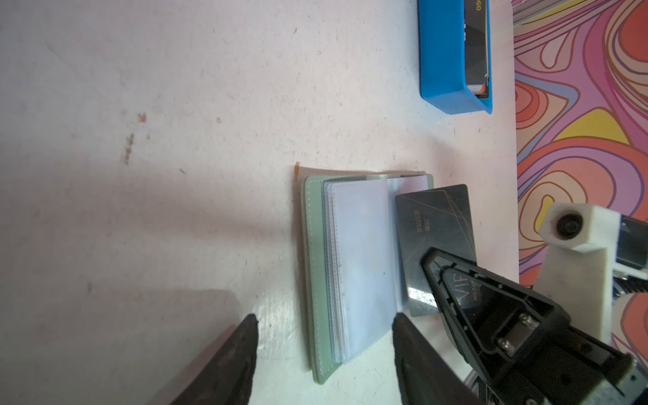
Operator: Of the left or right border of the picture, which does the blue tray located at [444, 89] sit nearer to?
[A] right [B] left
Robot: [A]
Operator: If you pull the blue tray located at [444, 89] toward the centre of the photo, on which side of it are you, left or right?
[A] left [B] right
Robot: [A]
